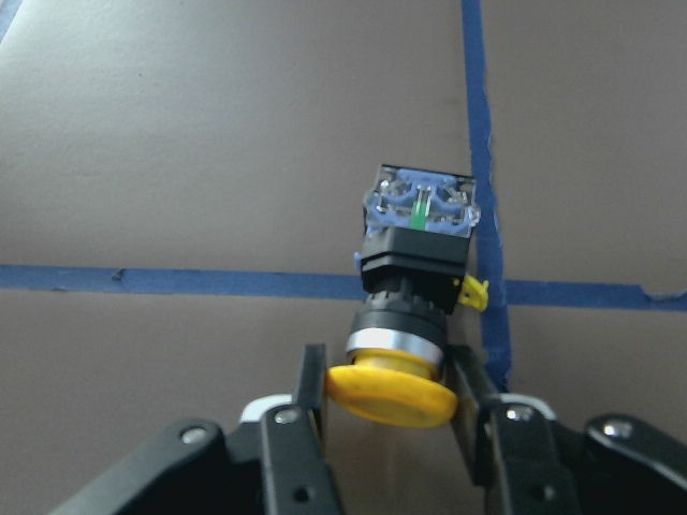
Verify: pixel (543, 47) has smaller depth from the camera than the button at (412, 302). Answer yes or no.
no
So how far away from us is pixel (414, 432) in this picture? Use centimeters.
It's roughly 16.0 centimetres from the lens.
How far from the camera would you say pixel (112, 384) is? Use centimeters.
The camera is 16.9 centimetres from pixel (112, 384).
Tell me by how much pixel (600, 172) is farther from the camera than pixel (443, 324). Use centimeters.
By about 5.9 centimetres.
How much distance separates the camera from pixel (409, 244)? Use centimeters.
Around 15.0 centimetres.
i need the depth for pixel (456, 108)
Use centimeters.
22.1 centimetres from the camera.
